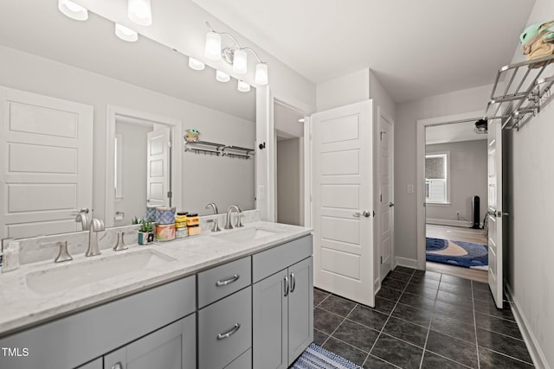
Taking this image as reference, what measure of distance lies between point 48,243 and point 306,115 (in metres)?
2.44

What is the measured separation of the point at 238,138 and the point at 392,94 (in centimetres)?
240

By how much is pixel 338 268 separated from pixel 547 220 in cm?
167

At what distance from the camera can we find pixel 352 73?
2.61m

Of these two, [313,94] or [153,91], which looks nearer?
[153,91]

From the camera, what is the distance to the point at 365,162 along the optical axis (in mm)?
2385

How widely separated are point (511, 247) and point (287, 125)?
2565 millimetres

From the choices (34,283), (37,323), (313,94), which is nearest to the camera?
(37,323)

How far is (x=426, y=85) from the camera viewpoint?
296cm

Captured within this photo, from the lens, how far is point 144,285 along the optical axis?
86cm

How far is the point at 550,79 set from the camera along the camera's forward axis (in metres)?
1.14

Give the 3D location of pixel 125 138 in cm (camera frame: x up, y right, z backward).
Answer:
(25, -83, -131)

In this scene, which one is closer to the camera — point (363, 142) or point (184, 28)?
point (184, 28)

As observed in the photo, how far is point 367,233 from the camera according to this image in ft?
7.82

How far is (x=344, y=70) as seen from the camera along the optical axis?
101 inches

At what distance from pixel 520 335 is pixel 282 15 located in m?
3.05

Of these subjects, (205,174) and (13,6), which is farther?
(205,174)

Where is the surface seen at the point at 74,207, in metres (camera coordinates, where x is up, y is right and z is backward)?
(-0.11, -0.96, -1.15)

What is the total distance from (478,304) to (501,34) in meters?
2.44

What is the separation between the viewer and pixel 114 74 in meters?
1.27

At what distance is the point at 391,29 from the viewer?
1.90 meters

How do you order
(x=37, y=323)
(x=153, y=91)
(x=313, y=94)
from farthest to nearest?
(x=313, y=94) > (x=153, y=91) > (x=37, y=323)

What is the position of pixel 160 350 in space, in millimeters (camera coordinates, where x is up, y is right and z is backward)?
(-620, -435, -901)
